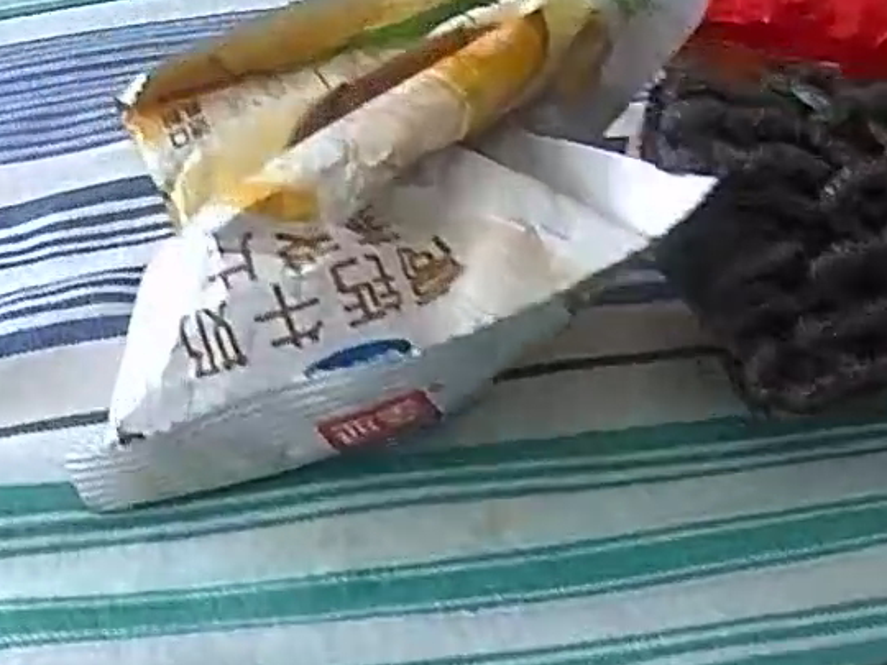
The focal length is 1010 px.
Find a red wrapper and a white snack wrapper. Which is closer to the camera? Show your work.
Red wrapper: at (790, 2), depth ≈ 16.1 cm
White snack wrapper: at (280, 343), depth ≈ 12.5 cm
Comparison: 12.5 < 16.1
Closer to the camera: white snack wrapper
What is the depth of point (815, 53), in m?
0.16
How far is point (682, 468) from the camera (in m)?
0.15
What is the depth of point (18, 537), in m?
0.14
